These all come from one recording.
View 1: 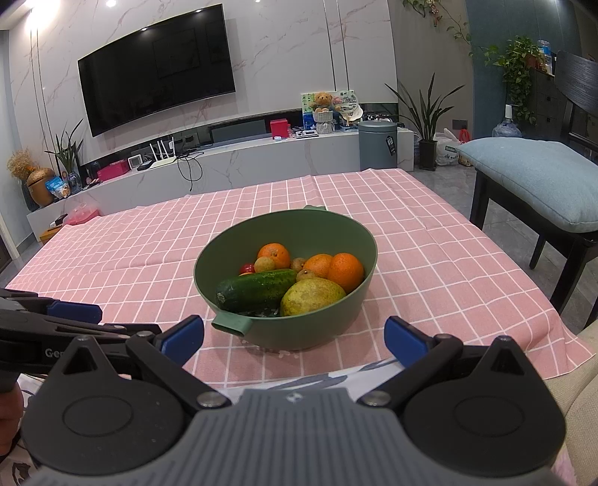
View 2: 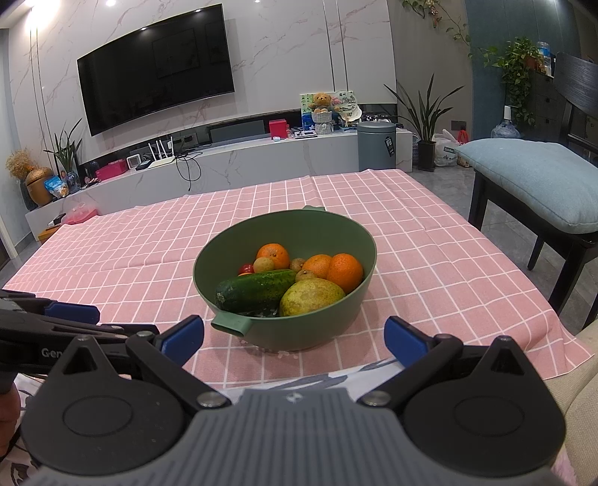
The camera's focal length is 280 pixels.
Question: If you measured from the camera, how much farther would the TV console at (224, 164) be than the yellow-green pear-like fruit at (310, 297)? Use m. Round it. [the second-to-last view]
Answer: 1.51 m

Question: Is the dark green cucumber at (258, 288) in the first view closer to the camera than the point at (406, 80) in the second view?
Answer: Yes

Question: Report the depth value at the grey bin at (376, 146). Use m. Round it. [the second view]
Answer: 1.56 m

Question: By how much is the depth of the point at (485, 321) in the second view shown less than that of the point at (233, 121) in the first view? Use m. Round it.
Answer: 1.62 m

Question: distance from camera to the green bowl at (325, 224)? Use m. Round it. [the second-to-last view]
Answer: 0.37 m

